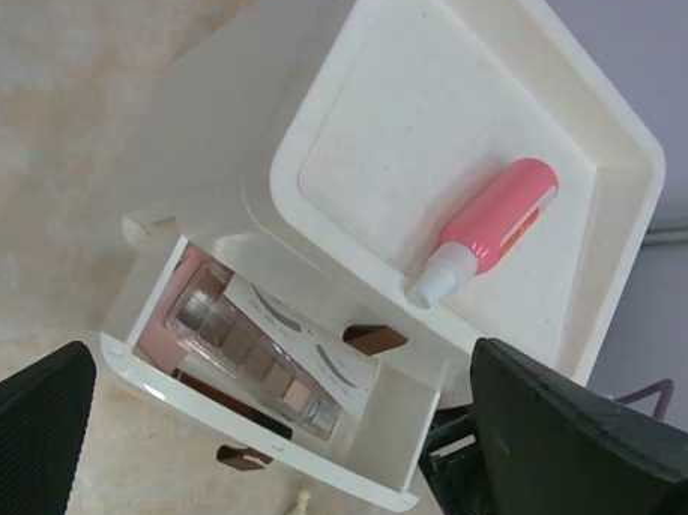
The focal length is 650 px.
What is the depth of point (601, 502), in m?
0.088
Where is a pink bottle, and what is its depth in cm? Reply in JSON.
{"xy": [476, 239], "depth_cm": 34.3}
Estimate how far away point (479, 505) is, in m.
0.566
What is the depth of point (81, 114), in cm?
49.8
